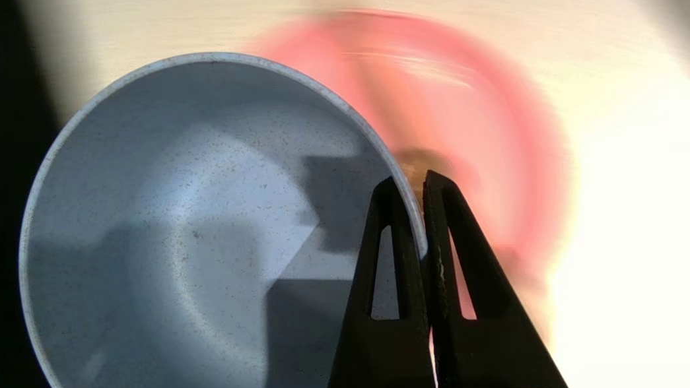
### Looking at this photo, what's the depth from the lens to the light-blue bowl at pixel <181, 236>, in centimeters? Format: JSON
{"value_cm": 17.7}

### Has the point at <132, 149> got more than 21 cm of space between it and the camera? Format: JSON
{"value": false}

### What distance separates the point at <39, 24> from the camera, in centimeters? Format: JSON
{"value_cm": 28.7}

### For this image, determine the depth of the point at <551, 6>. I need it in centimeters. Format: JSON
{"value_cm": 35.7}

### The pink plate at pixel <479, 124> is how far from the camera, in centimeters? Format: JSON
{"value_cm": 28.2}

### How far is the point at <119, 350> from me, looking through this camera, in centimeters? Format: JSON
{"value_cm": 15.0}

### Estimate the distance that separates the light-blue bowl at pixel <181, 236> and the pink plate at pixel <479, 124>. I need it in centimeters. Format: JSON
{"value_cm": 19.7}

